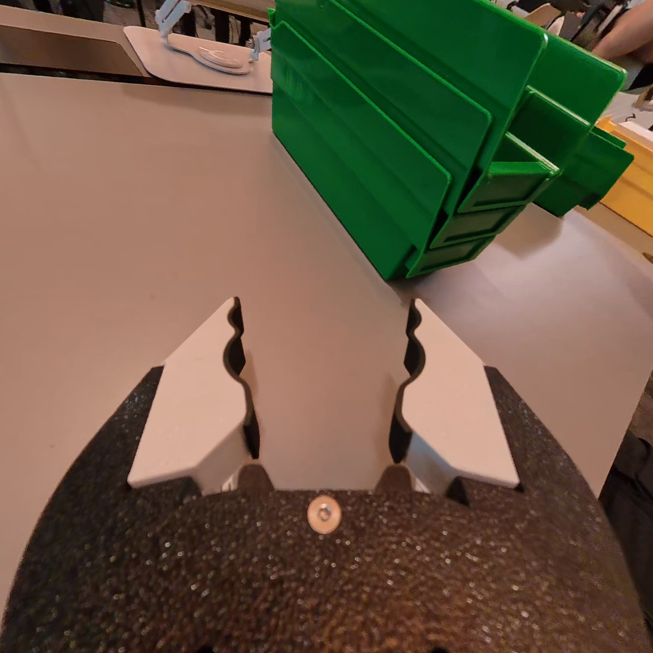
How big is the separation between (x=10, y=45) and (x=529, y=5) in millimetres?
6600

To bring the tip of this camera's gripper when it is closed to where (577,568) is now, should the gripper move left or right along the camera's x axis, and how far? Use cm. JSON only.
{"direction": "right", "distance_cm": 4.3}

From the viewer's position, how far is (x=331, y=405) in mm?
174

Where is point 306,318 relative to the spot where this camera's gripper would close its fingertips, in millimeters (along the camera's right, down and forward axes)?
(-15, 8, 53)

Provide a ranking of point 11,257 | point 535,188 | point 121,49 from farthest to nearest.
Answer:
1. point 121,49
2. point 535,188
3. point 11,257

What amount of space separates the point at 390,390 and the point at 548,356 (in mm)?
179

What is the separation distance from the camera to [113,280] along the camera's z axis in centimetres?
17.9

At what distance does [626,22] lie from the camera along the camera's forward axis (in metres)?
0.314

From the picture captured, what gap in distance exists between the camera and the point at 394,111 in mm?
188

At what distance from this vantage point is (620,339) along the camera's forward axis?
0.309 meters

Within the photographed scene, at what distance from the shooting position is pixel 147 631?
0.038 m

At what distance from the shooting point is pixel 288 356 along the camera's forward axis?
0.185 metres

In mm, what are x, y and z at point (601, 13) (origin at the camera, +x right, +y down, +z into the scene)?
(326, -372, 325)

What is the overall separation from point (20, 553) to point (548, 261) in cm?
51.7

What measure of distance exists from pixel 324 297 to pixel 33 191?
225mm

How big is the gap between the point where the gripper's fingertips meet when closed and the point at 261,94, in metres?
0.420

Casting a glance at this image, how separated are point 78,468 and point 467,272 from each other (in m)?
0.329

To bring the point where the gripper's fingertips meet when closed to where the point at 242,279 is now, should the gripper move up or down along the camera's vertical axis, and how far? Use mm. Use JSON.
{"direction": "up", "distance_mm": 21}

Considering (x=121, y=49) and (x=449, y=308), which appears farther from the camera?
(x=121, y=49)

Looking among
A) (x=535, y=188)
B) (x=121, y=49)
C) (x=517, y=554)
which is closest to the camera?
(x=517, y=554)

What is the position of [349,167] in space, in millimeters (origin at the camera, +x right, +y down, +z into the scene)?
(21, -140, 241)

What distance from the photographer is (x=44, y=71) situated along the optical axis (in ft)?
0.947

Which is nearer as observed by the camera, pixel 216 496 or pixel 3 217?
pixel 216 496

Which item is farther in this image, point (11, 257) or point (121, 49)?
point (121, 49)

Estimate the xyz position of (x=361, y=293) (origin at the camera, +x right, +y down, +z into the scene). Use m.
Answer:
(0.030, -0.028, 0.236)

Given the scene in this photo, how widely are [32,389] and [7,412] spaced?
12mm

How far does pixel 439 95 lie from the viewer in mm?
158
